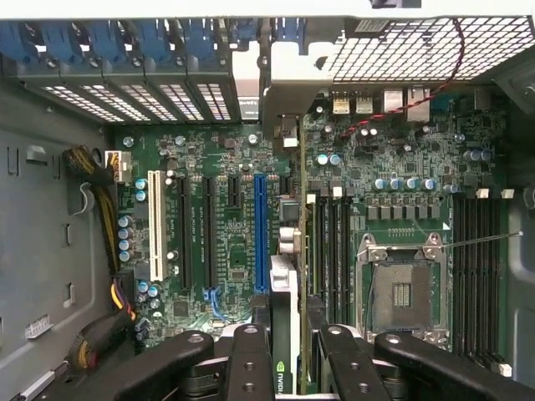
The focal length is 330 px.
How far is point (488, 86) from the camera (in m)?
0.24
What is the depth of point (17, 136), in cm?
16.5
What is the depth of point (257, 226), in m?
0.26
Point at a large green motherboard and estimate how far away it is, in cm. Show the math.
Position in the image: (389, 184)
Endpoints: (130, 224), (502, 224)
Apparent size = 502 - 130 = 372 px
Physical size ~ 30.5 cm
Depth = focal length * physical size / apparent size = 330 * 30.5 / 372 = 27.1 cm
